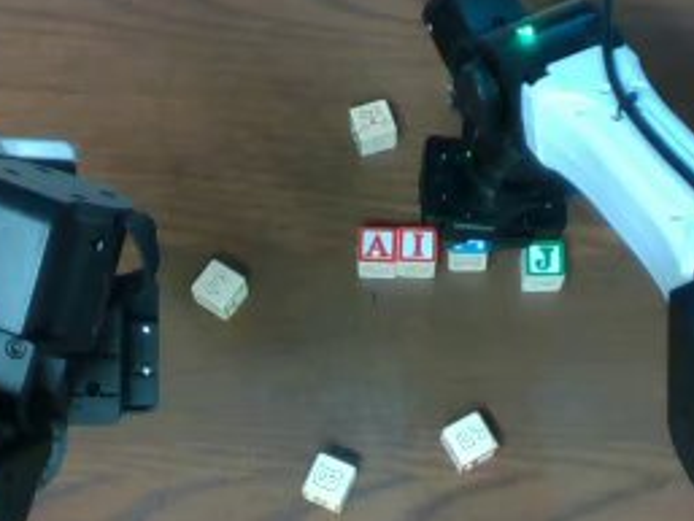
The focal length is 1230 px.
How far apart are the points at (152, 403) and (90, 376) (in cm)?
4.1
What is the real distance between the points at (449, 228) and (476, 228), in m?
0.02
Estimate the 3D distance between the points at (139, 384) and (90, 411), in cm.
3.1
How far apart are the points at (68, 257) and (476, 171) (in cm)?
40.6
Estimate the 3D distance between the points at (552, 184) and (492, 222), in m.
0.05
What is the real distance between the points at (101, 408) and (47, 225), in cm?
17.0
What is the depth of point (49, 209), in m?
0.43
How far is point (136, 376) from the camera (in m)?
0.60
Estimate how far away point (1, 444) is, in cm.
41.4
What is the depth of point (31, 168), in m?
0.47
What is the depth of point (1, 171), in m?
0.45
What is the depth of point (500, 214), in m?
0.84
